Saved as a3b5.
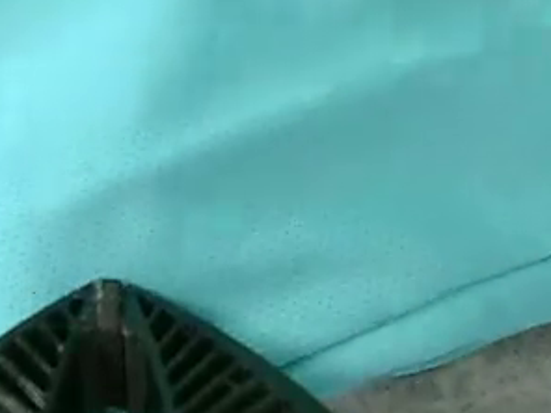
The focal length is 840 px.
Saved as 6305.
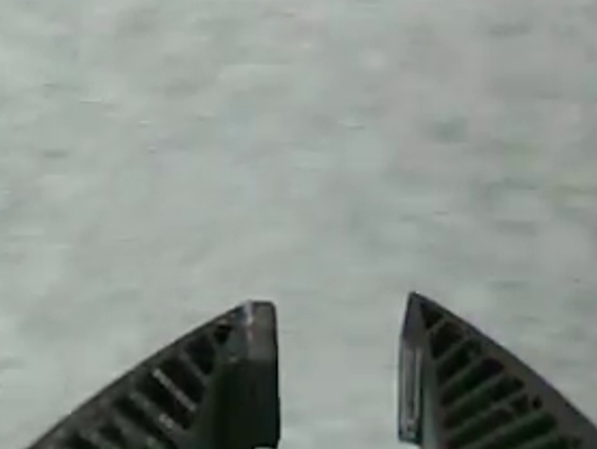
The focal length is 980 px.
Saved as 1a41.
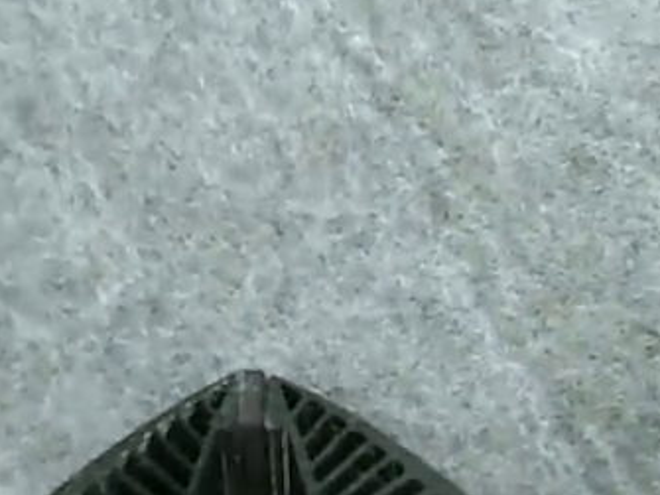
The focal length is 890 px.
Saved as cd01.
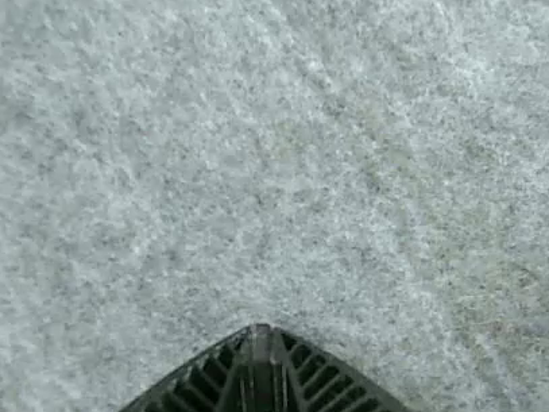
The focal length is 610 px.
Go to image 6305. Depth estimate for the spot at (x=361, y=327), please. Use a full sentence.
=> From the lens, the spot at (x=361, y=327) is about 26.1 cm away.
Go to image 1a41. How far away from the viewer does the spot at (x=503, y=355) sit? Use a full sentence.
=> The picture puts the spot at (x=503, y=355) at a depth of 13.9 cm.
